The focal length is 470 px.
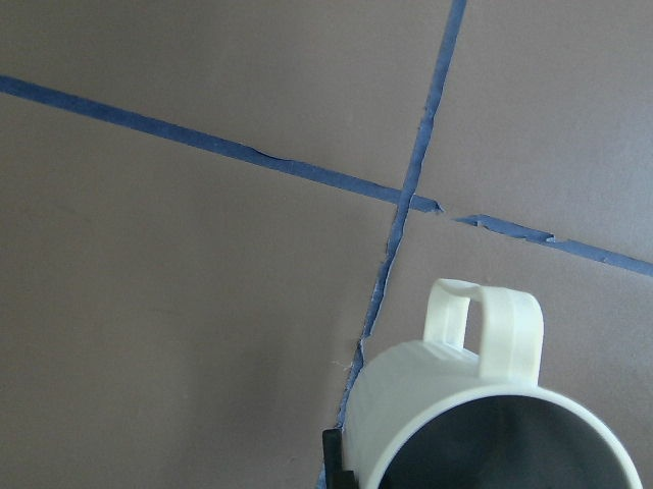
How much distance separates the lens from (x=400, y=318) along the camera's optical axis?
1.137ft

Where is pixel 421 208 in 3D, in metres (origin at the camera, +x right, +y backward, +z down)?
(0.068, -0.338, -0.028)

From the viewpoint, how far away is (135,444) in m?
0.32

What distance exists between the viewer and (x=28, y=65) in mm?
277

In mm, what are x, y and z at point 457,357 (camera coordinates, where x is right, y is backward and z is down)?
(56, -203, 47)

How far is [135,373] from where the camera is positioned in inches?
12.37

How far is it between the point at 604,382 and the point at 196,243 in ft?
1.13

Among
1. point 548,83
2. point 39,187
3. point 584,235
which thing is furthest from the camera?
point 584,235

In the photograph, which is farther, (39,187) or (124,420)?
(124,420)

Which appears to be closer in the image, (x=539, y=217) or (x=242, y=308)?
(x=242, y=308)

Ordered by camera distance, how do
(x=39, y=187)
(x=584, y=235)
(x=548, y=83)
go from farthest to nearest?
(x=584, y=235) → (x=548, y=83) → (x=39, y=187)

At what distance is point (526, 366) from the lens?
17.1 centimetres

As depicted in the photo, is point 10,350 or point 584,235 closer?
point 10,350

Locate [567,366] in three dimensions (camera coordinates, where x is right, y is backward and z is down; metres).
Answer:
(0.194, -0.381, 0.096)

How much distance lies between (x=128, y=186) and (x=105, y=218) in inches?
0.96

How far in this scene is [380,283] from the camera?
34.0 centimetres

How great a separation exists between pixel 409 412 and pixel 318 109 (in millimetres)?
214

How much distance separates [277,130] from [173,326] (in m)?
0.15

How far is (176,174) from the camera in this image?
0.991ft

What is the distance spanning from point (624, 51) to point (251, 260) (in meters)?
0.32

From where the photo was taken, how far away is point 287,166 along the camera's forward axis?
31.5 cm

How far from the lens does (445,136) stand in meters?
0.33

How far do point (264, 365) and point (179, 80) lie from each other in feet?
0.64
